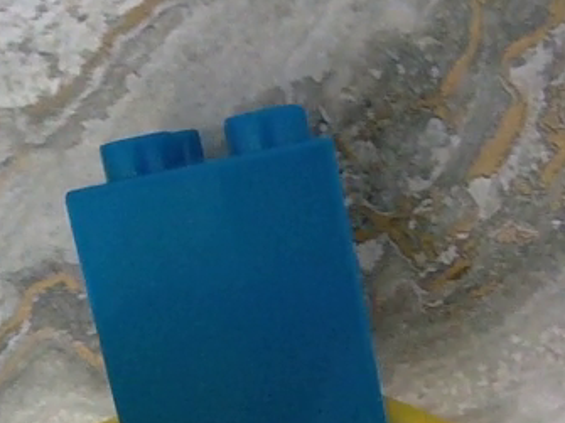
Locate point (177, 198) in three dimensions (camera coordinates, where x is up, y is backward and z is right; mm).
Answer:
(2, -78, -13)

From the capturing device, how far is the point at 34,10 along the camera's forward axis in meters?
0.105

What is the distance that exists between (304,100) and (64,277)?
0.165 feet

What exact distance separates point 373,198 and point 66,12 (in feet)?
0.190

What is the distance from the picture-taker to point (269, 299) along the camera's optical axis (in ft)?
0.257

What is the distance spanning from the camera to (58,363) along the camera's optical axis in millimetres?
114

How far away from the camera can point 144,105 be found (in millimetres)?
106

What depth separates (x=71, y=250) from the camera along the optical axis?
110 millimetres

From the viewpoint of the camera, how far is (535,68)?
10.0 centimetres

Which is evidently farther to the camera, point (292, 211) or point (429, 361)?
point (429, 361)

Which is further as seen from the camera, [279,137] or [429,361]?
[429,361]

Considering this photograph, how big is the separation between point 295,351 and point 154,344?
0.017 m

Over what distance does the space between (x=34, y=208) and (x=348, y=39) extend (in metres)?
0.059

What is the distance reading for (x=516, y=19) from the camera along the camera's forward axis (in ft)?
0.326

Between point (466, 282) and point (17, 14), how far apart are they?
0.277 feet

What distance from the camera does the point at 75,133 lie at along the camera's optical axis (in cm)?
10.7

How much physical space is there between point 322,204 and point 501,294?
0.043 metres

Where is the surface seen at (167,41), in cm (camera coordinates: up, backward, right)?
(2.7, -10.4, -1.8)

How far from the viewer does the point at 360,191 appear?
0.105 metres

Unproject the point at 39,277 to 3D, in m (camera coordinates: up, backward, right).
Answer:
(-0.011, -0.112, -0.042)

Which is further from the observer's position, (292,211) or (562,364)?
(562,364)
